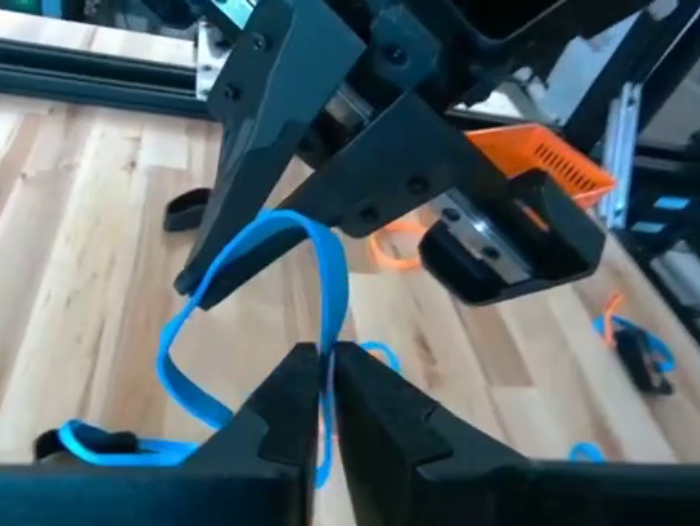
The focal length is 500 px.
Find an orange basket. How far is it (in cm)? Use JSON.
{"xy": [521, 147], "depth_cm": 53.9}
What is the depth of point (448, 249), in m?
0.191
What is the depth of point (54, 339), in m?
0.311
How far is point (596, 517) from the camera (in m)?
0.036
